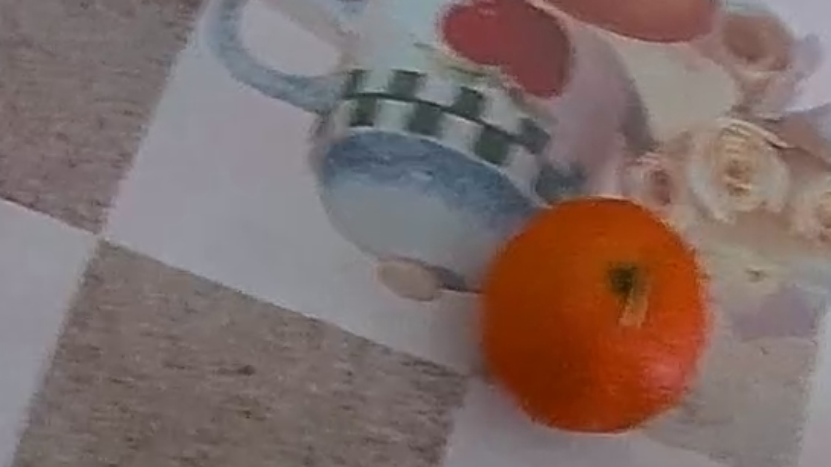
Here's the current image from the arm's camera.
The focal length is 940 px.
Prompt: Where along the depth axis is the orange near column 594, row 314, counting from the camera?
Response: 13 cm.

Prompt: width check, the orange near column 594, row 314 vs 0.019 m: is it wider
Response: Yes.

